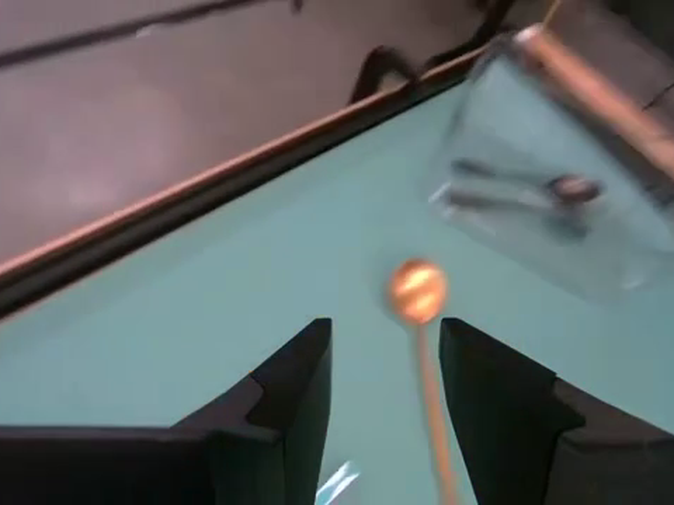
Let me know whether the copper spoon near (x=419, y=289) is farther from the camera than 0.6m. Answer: no
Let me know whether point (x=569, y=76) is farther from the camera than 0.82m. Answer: no
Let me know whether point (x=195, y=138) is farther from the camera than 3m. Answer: no
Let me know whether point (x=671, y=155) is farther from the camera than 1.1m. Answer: no
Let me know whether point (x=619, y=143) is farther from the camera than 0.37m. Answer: yes
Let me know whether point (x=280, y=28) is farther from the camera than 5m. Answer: no
